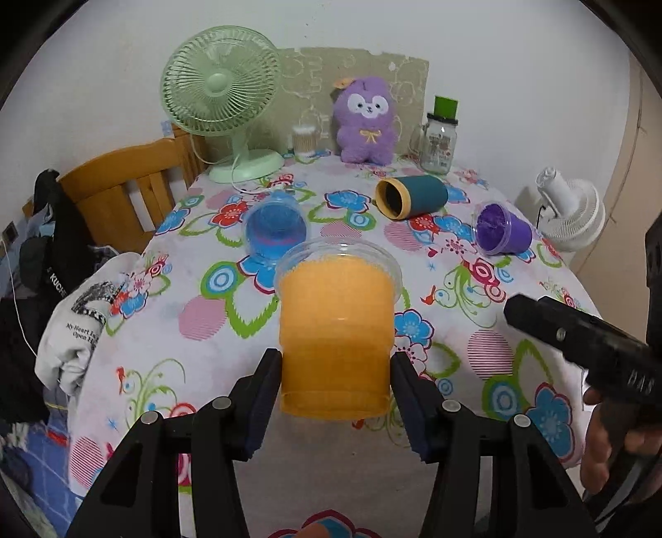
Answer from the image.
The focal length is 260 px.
**what depth is the green fan at (221, 95) at
[mm] Just the number.**
294

**is the purple plush toy at (364, 120) nearer to camera compared to the flowered table at (488, 352)
Write 1 for yes and 0 for no.**
0

**What depth does the camera see the orange cup at (335, 331) at, in mm? Just the number.**
106

**How far away from the viewer does the green lid at (446, 107) sit, in mm? Just the number.**
394

**Need depth of the blue cup at (276, 231) from the camera. [mm] Just the number.**
302

